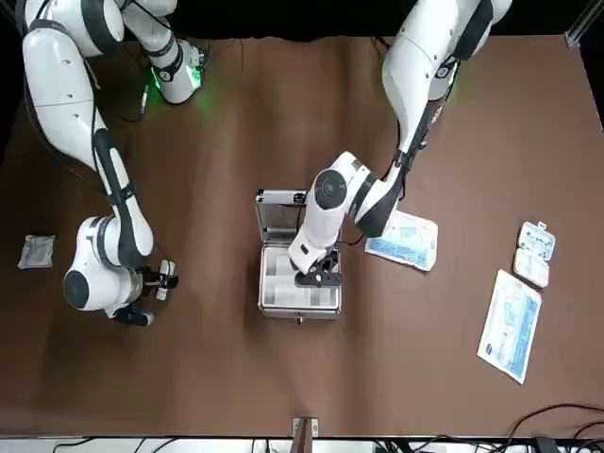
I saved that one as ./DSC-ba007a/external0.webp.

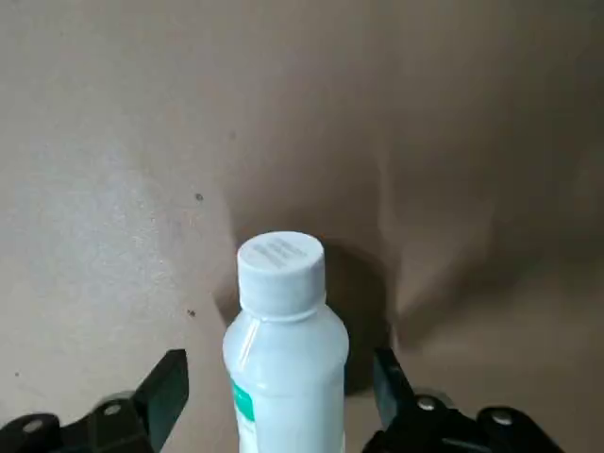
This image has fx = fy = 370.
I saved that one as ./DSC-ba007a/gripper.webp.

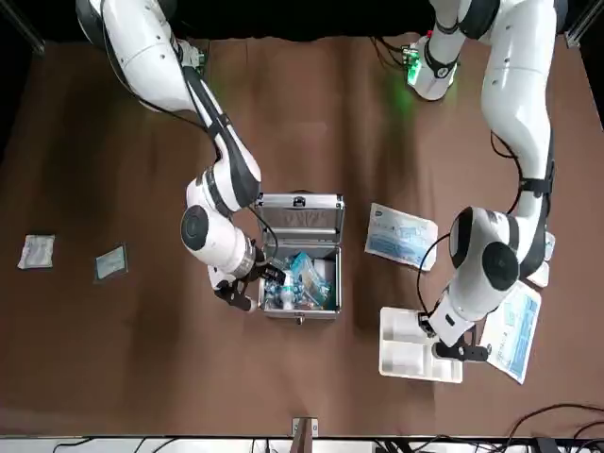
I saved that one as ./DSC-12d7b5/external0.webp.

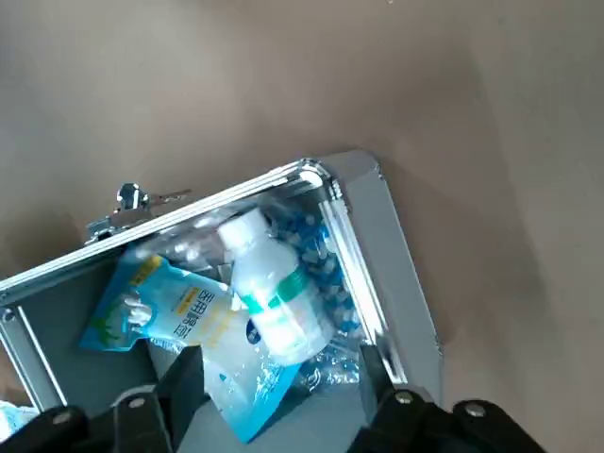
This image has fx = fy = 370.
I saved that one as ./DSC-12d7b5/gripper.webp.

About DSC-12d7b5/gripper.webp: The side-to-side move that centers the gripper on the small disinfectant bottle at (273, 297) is 0.9 centimetres to the left.
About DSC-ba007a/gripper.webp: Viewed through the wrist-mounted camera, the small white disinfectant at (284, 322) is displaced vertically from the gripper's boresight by 3.0 centimetres up.
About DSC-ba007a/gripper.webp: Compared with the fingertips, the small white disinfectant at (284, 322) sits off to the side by 0.3 centimetres to the right.
